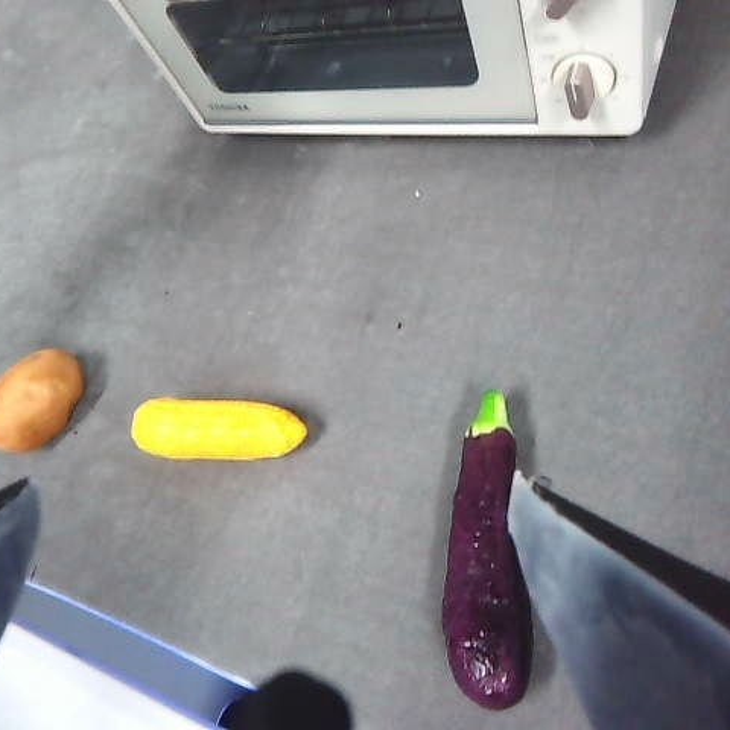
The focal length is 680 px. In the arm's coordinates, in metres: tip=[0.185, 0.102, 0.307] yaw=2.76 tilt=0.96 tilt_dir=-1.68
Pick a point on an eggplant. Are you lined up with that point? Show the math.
Eggplant: at (487, 619)
Where the gripper would land if lowered straight down: (468, 668)
Gap right in the picture ≈ 0.013 m
Gap up in the picture ≈ 0.022 m
Picture right, in the arm's axes = (cos(yaw), sin(yaw)) = (cos(2.76), sin(2.76)) = (-0.928, 0.372)
Picture up, in the arm's axes = (-sin(yaw), cos(yaw)) = (-0.372, -0.928)
Move = gap right × picture right + gap up × picture up = 0.013 × (-0.928, 0.372) + 0.022 × (-0.372, -0.928) = (-0.020, -0.016) m
New position = tip + move = (0.185, 0.102) + (-0.020, -0.016) = (0.165, 0.086) m
Distance to move = √((-0.020)² + (-0.016)²) = 0.026 m
Lined up (within 0.02 m)? 0.026 ≥ 0.02, so no
